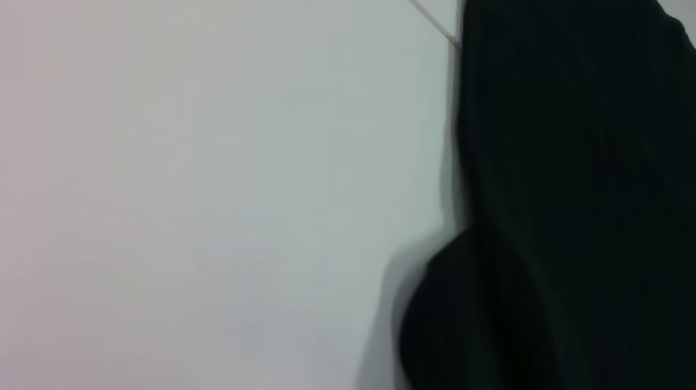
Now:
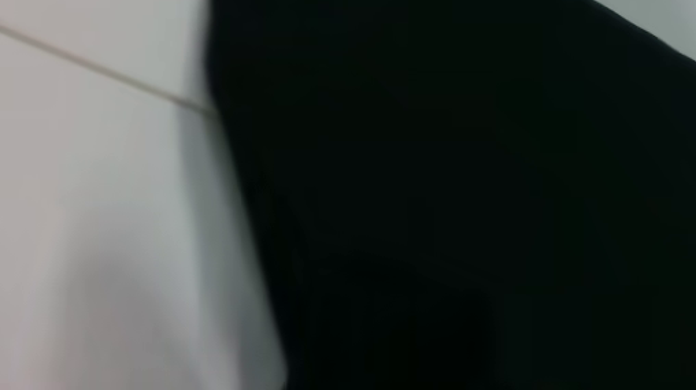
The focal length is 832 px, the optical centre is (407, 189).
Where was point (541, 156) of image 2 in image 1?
[670, 180]
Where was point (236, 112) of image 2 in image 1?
[483, 62]
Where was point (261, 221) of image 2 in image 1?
[496, 149]
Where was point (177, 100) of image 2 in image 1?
[448, 36]
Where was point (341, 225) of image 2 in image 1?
[544, 174]
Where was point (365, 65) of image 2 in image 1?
[561, 59]
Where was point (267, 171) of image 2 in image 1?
[501, 114]
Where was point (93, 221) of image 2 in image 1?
[401, 106]
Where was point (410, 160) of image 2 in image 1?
[587, 145]
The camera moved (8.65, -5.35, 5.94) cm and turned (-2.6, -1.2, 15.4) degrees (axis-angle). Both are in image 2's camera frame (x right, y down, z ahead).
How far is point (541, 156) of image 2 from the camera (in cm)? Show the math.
In image 1: (670, 180)
Lens distortion: small
Corrected for the turn = (670, 180) rotated by (2.6, 1.2, -15.4) degrees = (673, 70)
Shift in x = 673 - 541 = 132 px
Pixels from centre = 673 - 407 = 266 px
Depth = (focal length * move right - pixels from centre * move ahead) / shift = (832 * 8.65 - 266 * 5.94) / 132 = (7196.8 - 1580.04) / 132 = 5616.76 / 132 = 42.6 cm
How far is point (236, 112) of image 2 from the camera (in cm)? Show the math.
In image 1: (483, 62)
Lens distortion: small
Corrected for the turn = (483, 62) rotated by (2.6, 1.2, -15.4) degrees = (459, 5)
Shift in x = 459 - 236 = 223 px
Pixels from centre = 459 - 407 = 52 px
Depth = (focal length * move right - pixels from centre * move ahead) / shift = (832 * 8.65 - 52 * 5.94) / 223 = (7196.8 - 308.88) / 223 = 6887.92 / 223 = 30.9 cm
